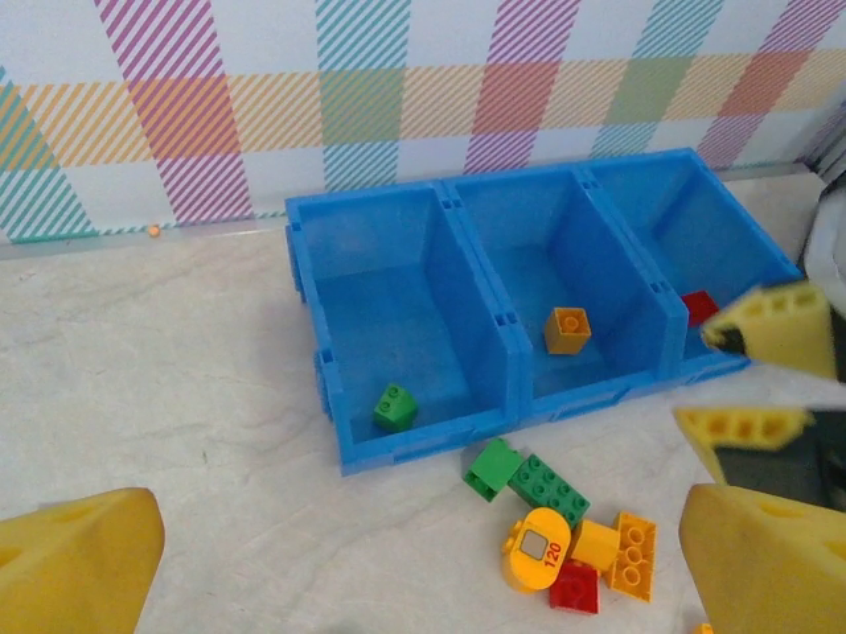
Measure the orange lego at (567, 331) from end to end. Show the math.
Actual size ≈ 4.7 cm
Opposite edges: (567, 308), (567, 354)
Size in pixels = 354 − 308 = 46 px
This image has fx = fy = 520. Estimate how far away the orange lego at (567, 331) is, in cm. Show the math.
Distance from the camera = focal length × actual size / size in pixels = 520 × 4.7 / 46 = 53.1 cm
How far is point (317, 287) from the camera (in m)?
0.555
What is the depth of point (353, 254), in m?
0.542
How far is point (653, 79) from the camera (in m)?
0.616
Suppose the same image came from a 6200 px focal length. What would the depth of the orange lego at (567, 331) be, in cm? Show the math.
Distance from the camera = focal length × actual size / size in pixels = 6200 × 4.7 / 46 = 633.5 cm
